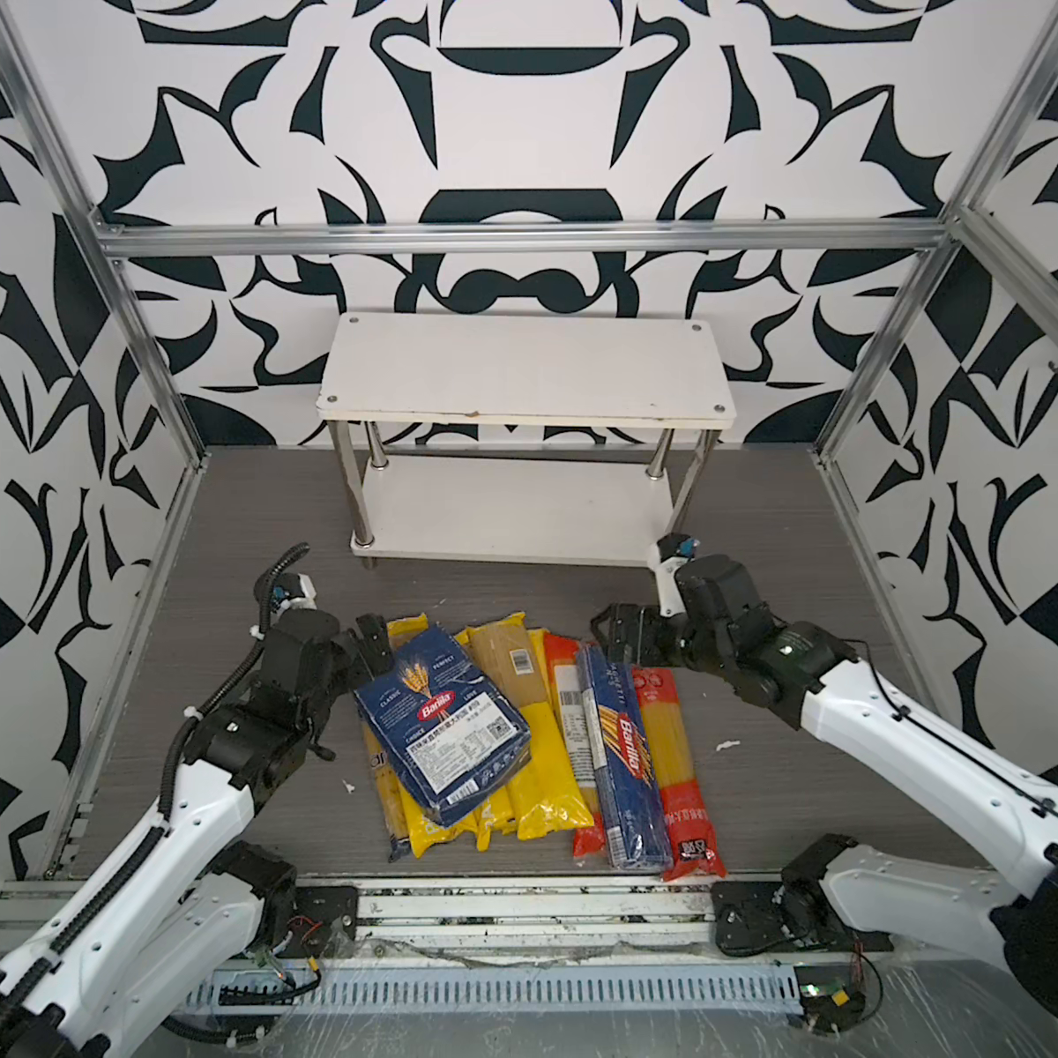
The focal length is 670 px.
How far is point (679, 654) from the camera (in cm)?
69.1
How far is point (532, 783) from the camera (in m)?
0.798
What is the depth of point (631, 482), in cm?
112.4
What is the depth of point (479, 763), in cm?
75.1
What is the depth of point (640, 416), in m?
0.782
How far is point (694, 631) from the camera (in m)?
0.687
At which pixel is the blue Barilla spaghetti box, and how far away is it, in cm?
(629, 771), 80.4 cm
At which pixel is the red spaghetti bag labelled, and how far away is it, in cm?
(570, 660), 91.8 cm
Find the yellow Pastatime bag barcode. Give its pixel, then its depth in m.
(551, 797), 0.778 m
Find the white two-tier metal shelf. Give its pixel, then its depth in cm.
(557, 440), 126.9 cm
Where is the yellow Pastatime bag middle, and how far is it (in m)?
(500, 813), 0.790 m
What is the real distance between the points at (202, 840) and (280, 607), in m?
0.238
